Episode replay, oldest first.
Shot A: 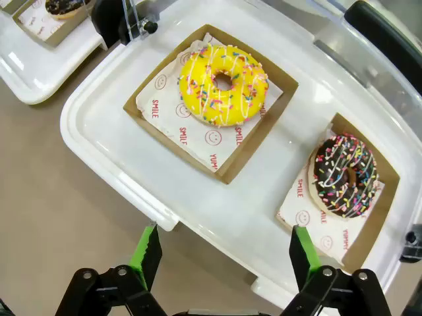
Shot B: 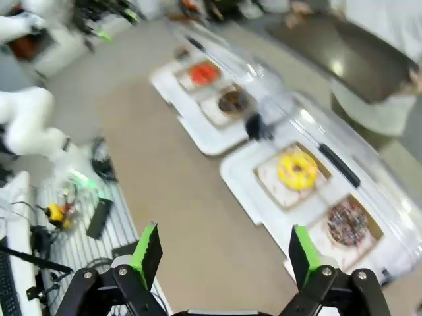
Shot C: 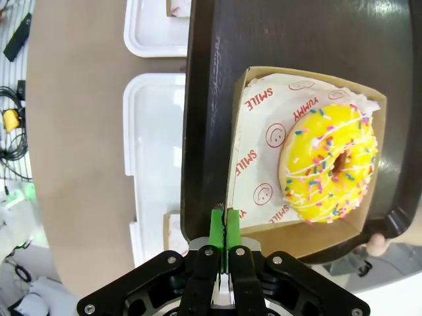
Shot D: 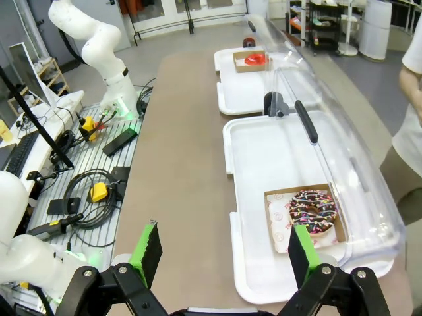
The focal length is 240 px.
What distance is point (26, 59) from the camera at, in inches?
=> Approx. 27.2 inches.
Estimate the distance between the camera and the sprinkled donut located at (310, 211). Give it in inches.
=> Approx. 16.2 inches.
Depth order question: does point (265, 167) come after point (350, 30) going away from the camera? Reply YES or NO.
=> NO.
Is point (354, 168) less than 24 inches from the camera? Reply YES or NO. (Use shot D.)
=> YES.
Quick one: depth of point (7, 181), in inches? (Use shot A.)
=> Approx. 9.0 inches.
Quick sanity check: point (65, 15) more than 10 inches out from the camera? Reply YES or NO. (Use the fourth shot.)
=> YES.
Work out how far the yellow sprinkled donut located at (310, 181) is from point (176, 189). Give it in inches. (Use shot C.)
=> Approx. 13.0 inches.
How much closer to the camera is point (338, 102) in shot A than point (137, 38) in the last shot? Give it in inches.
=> 140.3 inches.
